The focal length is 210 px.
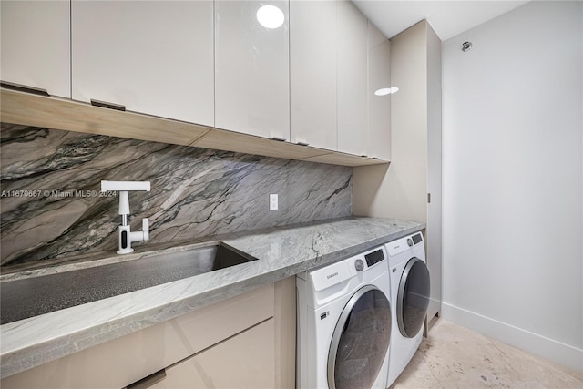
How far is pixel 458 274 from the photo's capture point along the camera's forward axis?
6.17 ft

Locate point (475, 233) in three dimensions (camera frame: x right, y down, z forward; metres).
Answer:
(1.56, 0.33, 1.79)

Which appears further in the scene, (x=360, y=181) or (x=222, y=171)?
(x=360, y=181)

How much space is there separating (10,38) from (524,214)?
9.00ft

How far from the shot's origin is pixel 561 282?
56.7 inches

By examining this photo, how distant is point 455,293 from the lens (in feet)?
6.23

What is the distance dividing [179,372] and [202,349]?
7cm

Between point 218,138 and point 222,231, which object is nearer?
point 218,138

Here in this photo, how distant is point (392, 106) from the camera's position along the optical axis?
74.5 inches

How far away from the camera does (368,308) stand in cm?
101

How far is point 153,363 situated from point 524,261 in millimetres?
2341

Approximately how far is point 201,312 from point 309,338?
0.46m

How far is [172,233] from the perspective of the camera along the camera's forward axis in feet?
3.87

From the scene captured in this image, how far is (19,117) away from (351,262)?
55.4 inches

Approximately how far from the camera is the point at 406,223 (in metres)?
1.67

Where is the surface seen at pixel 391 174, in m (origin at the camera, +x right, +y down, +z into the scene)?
(0.90, -0.18, 1.90)

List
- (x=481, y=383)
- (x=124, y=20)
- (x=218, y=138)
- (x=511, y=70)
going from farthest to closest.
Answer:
1. (x=511, y=70)
2. (x=481, y=383)
3. (x=218, y=138)
4. (x=124, y=20)

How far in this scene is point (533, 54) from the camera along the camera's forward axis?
154cm

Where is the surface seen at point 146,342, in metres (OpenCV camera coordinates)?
(-0.38, 0.39, 0.55)

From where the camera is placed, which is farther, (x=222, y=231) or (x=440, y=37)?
(x=440, y=37)

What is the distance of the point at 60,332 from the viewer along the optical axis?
0.43m

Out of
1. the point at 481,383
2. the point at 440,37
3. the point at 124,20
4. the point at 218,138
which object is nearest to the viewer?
the point at 124,20

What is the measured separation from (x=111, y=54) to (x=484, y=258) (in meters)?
2.63
